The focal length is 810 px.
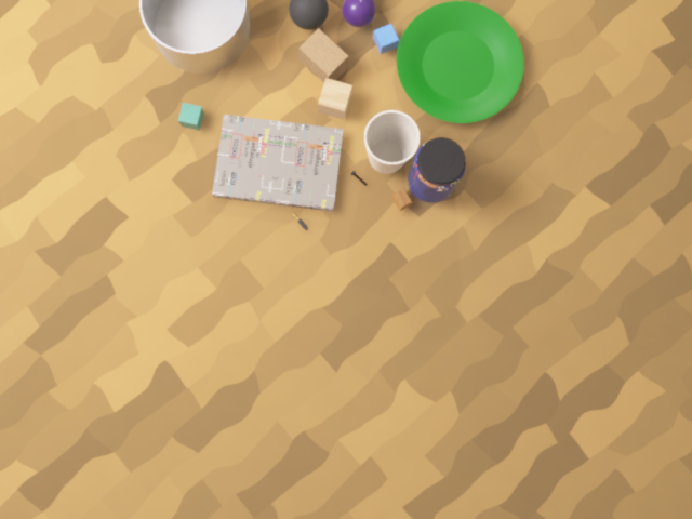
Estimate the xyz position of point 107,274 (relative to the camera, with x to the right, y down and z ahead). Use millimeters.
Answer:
(-391, 24, 1324)

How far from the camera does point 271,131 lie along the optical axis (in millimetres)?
1342

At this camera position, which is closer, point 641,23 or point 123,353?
point 123,353

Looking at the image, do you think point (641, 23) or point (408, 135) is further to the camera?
point (641, 23)

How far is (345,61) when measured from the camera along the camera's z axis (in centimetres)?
133.4

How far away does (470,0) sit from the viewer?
140.3cm

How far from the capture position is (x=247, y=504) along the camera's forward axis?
50.38 inches

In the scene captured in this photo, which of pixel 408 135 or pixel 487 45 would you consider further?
pixel 487 45

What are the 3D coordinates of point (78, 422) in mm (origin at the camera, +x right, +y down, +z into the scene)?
(-428, 260, 1291)

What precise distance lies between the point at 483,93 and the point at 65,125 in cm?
70.8

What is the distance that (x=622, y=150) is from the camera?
4.502 ft

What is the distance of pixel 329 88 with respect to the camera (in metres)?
1.33

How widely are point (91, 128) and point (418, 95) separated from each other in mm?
553

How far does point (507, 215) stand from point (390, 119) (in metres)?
0.26

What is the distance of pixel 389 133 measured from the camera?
1.33 m

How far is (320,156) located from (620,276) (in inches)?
20.96

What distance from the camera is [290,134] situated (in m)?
1.34
